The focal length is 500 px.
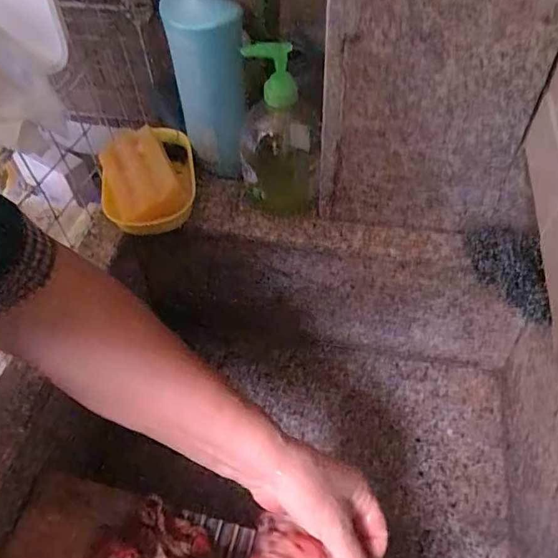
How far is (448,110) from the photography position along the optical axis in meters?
0.42

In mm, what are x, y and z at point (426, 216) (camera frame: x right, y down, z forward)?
(152, -65, 510)

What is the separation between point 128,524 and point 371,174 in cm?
38.9

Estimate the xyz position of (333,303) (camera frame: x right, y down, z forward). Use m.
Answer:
(0.067, 0.031, 0.615)

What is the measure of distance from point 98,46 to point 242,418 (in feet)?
1.77

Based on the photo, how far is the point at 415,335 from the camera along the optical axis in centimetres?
63.3

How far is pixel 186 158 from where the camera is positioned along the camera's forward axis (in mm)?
557

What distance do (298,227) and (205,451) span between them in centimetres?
25.3

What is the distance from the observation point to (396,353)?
26.39 inches

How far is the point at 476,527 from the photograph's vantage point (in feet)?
1.78

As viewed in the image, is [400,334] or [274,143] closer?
[274,143]

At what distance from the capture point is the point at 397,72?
39.0cm

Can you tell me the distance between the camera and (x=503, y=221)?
495 mm

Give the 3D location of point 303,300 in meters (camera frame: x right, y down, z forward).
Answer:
(0.031, 0.027, 0.623)

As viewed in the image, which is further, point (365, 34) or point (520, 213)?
point (520, 213)

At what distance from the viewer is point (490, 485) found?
57.0cm

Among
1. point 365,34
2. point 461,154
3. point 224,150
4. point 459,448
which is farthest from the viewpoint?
point 459,448

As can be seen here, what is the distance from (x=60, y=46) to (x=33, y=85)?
0.06 meters

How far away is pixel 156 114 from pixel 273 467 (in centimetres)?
51.4

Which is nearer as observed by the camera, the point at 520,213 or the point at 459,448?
the point at 520,213

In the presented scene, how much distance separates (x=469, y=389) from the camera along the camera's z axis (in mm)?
642

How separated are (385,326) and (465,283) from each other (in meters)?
0.12

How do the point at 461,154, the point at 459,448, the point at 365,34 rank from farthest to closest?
the point at 459,448 > the point at 461,154 > the point at 365,34
